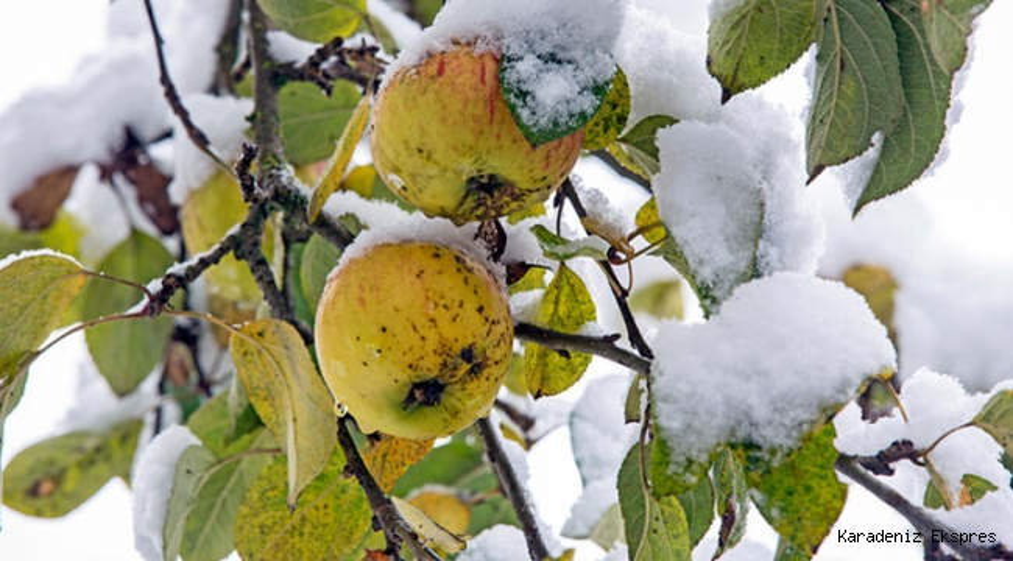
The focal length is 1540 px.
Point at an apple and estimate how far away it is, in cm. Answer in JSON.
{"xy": [462, 141], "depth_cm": 48.5}
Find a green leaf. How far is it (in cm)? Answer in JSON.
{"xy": [287, 396], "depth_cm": 54.7}
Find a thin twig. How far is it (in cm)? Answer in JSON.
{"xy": [611, 282], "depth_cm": 51.8}
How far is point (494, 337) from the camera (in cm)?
51.4
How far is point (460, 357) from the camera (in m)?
0.51
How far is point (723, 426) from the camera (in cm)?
44.2
